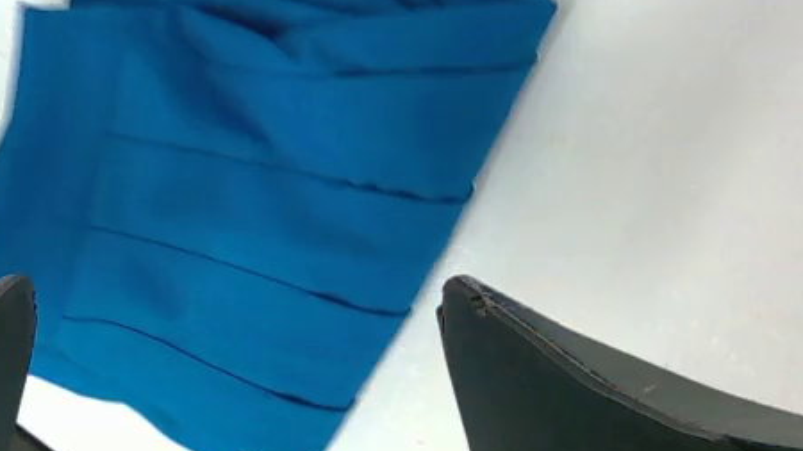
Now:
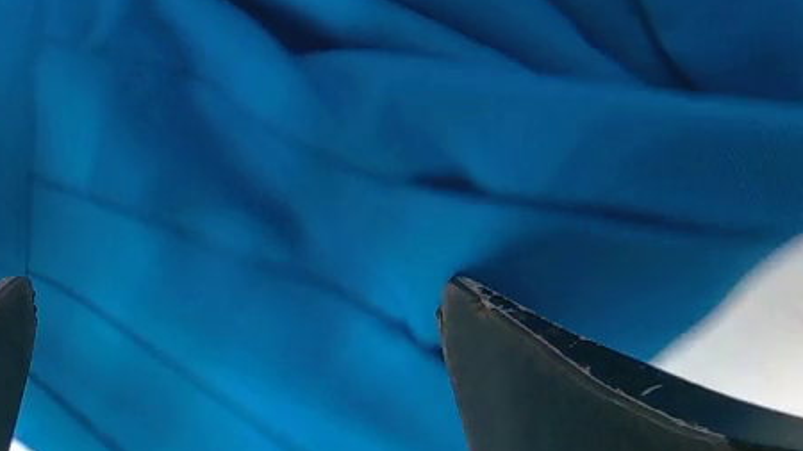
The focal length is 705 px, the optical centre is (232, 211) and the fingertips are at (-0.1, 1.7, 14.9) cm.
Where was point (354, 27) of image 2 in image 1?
[295, 19]
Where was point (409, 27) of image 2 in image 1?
[323, 14]
